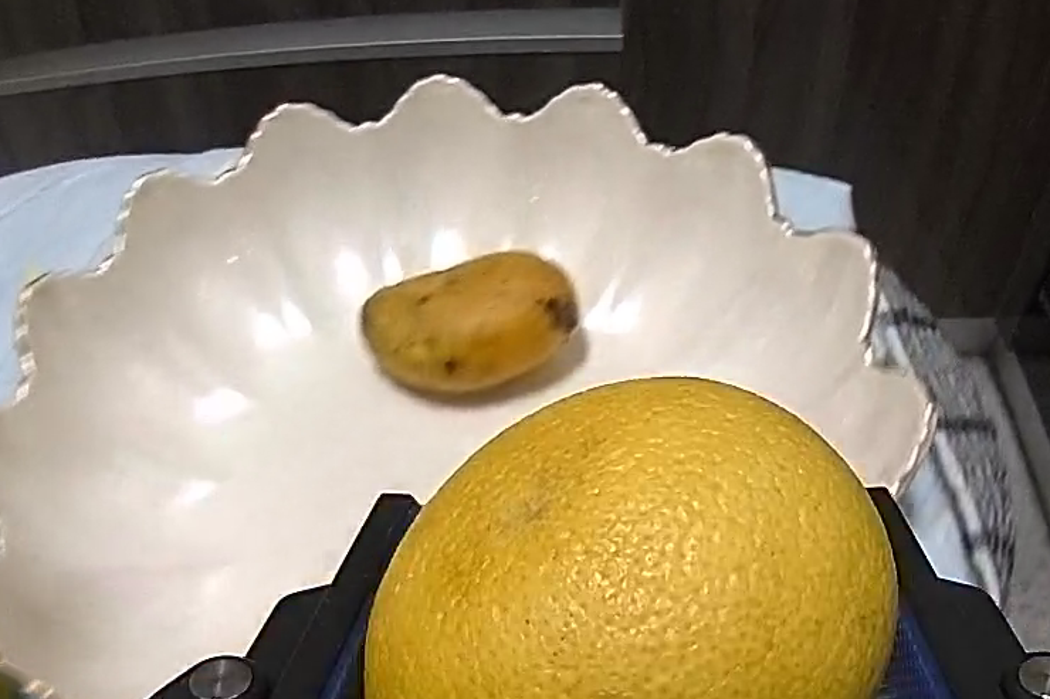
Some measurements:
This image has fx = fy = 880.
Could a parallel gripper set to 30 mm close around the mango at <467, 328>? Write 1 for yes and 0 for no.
0
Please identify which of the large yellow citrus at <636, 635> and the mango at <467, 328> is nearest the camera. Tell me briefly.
The large yellow citrus is the nearer one.
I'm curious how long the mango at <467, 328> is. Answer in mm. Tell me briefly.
It measures roughly 72 mm.
